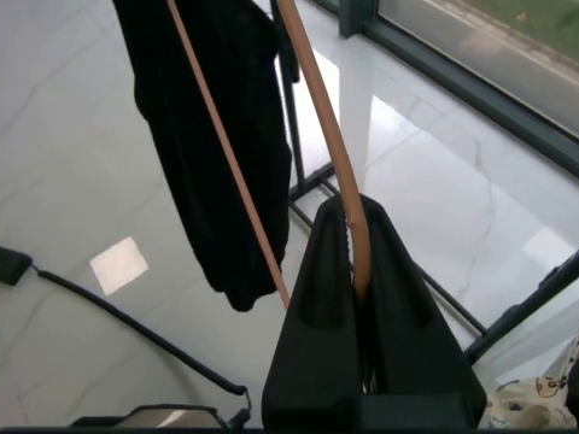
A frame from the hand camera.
Relative to the camera, point (127, 146) sits at a depth of 1.54 m.
Relative to the camera, point (366, 117) sits at a depth of 1.52 m.
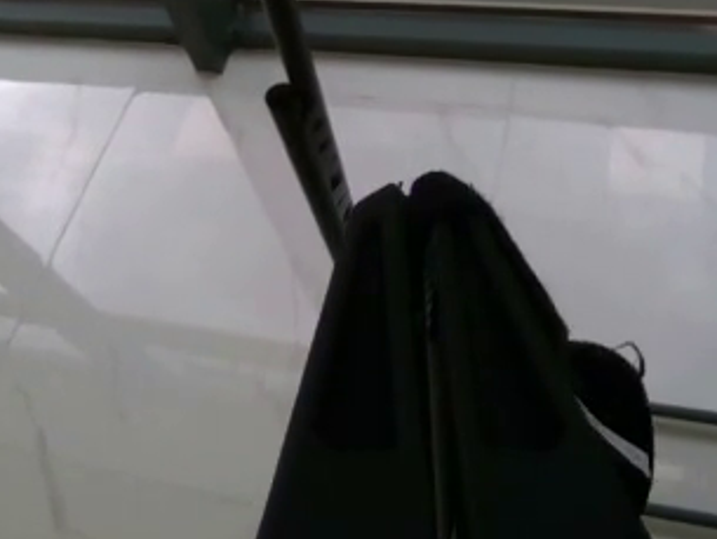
Relative to the camera, point (226, 71) sits at a depth of 1.62 m.
Relative to the camera, point (106, 382) sits at a depth of 1.34 m.
